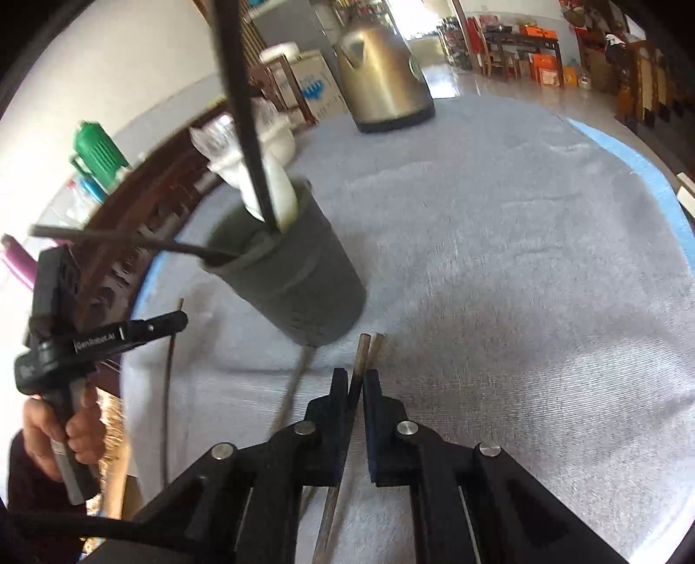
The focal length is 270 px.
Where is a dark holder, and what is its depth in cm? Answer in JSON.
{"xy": [298, 275], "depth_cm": 14.7}
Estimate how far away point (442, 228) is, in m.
0.224
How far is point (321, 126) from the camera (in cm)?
53.9
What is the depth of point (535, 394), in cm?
12.7
